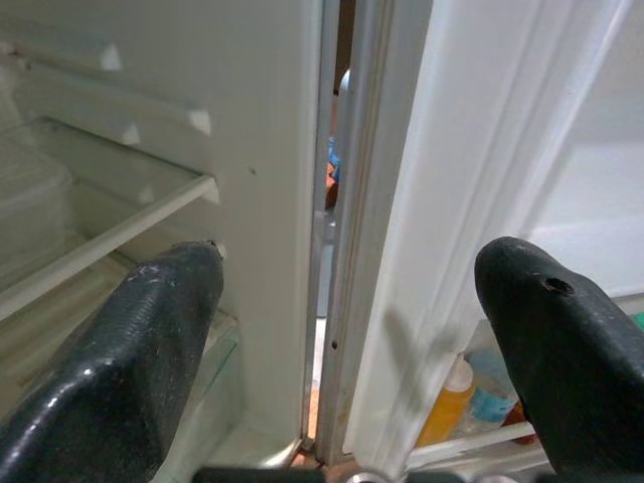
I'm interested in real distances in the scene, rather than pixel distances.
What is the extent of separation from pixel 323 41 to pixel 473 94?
0.090 m

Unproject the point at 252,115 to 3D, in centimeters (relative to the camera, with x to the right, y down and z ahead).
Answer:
(-5.0, -8.8, 28.4)

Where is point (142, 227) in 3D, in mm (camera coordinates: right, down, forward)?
(-129, -10, 292)

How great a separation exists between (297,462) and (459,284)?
459 mm

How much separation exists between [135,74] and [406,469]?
453 mm

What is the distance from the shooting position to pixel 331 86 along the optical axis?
0.815 ft

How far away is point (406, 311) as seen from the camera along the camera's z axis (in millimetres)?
326

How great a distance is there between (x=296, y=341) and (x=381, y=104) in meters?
0.270

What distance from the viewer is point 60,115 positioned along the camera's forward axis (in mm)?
384

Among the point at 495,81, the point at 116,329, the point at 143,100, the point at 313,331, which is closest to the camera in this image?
the point at 116,329

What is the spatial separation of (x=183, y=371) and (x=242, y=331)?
39.6cm

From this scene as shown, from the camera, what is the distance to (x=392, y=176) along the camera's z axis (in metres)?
0.266

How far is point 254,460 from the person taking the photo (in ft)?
1.799

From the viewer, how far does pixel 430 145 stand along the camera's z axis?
0.792 feet

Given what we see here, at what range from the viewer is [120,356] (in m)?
0.057

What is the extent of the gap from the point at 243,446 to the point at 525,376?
56.3 centimetres

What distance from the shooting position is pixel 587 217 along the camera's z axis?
1.067 feet

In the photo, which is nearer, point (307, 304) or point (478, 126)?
point (478, 126)

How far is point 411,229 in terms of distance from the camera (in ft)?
0.932

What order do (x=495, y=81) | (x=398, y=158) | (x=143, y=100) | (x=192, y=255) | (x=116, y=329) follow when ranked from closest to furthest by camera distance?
1. (x=116, y=329)
2. (x=192, y=255)
3. (x=495, y=81)
4. (x=398, y=158)
5. (x=143, y=100)

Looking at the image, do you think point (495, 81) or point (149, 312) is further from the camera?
point (495, 81)

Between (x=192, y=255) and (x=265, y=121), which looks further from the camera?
(x=265, y=121)

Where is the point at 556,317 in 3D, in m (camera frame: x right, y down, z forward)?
(0.040, 0.013, 0.069)
